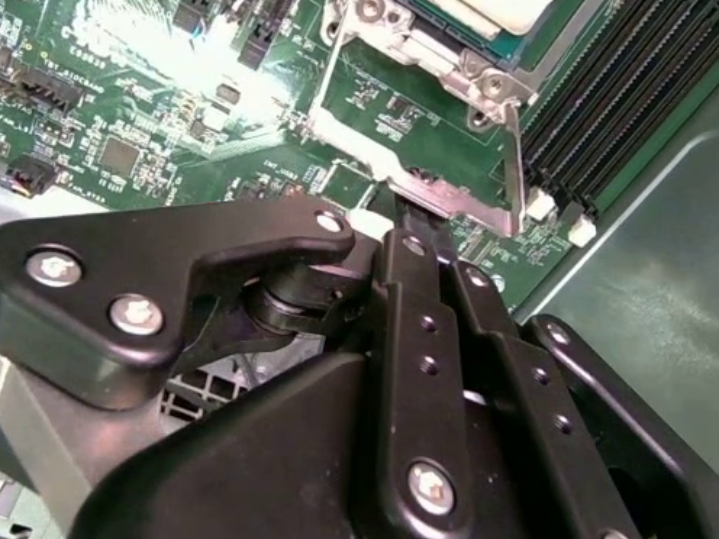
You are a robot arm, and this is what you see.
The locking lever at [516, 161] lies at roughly 0.191 meters from the camera.
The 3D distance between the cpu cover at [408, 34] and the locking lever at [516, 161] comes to 0.056 meters.
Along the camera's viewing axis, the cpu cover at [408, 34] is 0.171 meters out.
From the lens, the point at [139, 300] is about 0.074 meters away.
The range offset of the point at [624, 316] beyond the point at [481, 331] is 0.080 meters.
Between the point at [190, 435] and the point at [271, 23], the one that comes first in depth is the point at [190, 435].
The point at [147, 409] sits 0.074 meters from the camera.
